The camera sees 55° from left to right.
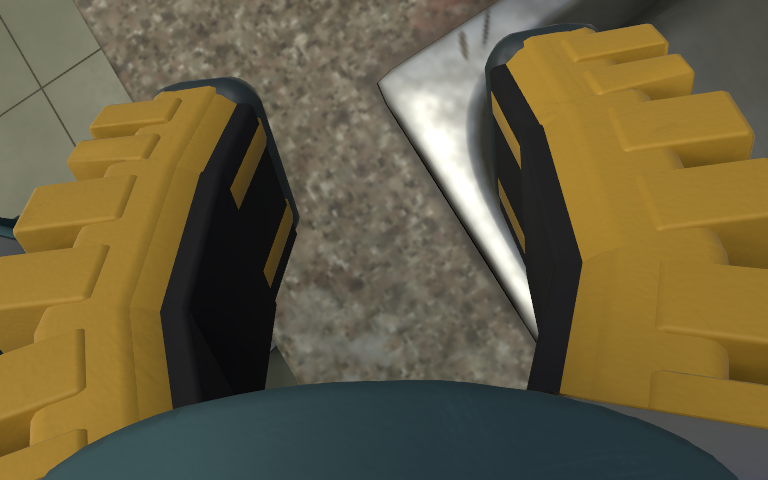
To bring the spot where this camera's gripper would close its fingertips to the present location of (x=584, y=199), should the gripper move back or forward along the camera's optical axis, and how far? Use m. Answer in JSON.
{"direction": "back", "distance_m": 0.035}

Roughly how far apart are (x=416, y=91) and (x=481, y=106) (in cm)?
4.5

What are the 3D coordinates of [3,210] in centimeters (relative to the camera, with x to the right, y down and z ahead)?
(-72.4, -5.6, 140.2)

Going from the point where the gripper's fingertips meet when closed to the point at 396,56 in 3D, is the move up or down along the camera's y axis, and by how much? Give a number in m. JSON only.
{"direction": "up", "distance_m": 0.114}

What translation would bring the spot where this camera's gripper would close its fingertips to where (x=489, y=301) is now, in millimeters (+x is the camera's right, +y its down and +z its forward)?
(70, 51, 369)

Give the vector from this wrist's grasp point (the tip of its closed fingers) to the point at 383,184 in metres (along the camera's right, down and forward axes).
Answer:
(0.000, -0.027, 0.380)

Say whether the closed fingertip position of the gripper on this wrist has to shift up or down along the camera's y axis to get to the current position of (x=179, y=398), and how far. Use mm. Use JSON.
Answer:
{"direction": "down", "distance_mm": 26}

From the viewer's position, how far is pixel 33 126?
1403mm

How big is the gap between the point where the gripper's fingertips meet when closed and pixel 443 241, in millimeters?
376

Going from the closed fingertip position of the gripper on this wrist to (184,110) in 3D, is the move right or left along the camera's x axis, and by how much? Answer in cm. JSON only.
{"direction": "left", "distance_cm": 3.0}

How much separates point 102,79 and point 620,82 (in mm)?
1441

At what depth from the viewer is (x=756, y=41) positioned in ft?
1.996

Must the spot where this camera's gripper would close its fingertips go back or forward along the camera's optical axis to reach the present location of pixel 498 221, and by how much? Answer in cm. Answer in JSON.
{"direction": "forward", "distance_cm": 36.8}

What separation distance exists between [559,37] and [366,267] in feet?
1.293

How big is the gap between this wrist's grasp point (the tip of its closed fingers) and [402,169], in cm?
38.1

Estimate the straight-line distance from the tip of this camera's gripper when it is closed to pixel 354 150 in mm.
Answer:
387

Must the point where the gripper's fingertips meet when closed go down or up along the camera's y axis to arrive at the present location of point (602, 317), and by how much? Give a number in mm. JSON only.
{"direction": "down", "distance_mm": 18}

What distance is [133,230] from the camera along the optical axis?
3.57 inches

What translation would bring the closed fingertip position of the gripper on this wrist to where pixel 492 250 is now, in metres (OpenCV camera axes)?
(0.071, 0.017, 0.368)

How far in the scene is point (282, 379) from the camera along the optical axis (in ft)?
4.365
